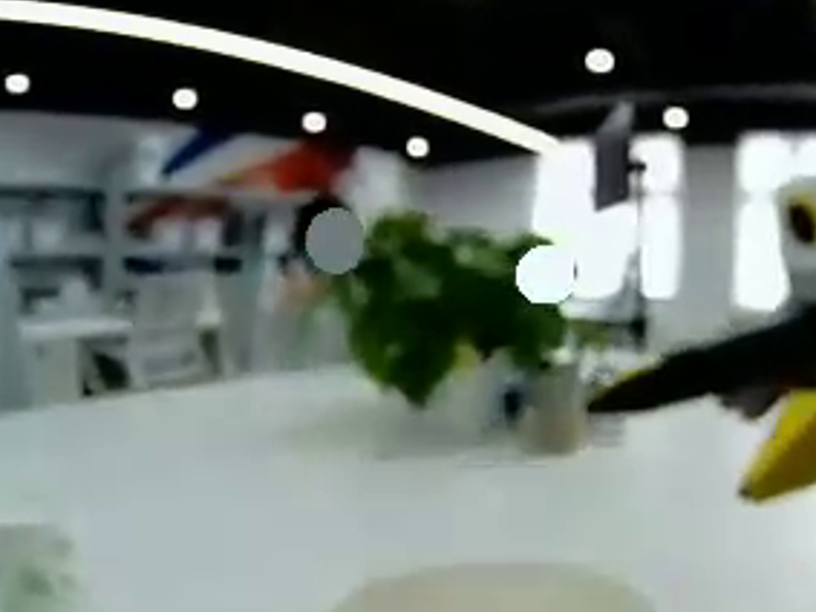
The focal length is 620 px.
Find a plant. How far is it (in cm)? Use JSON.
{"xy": [428, 301], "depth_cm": 71.0}
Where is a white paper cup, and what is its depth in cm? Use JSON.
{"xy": [33, 552], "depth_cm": 27.3}
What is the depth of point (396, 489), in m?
0.62
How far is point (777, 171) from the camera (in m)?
4.82
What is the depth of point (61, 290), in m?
4.07
